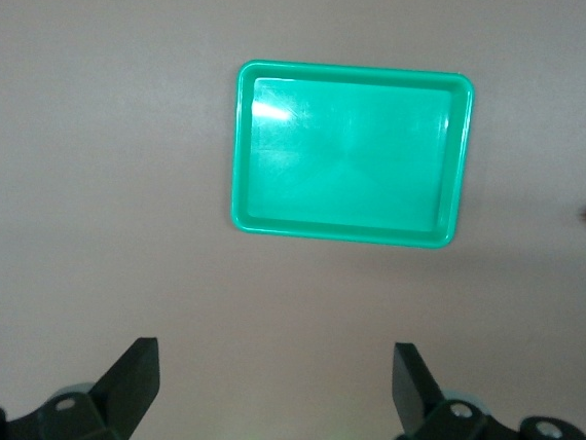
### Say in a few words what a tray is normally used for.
Holding or carrying items

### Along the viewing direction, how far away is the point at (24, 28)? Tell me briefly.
0.598m, roughly.

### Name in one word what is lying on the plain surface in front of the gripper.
Tray

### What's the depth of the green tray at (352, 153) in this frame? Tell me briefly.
Roughly 0.600m.

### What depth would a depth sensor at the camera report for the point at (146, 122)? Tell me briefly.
The camera is 0.614m from the point at (146, 122).

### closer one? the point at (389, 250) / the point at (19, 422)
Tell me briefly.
The closer one is the point at (19, 422).

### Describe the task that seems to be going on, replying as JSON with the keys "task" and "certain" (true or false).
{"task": "possibly approaching a tray with an open gripper", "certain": false}

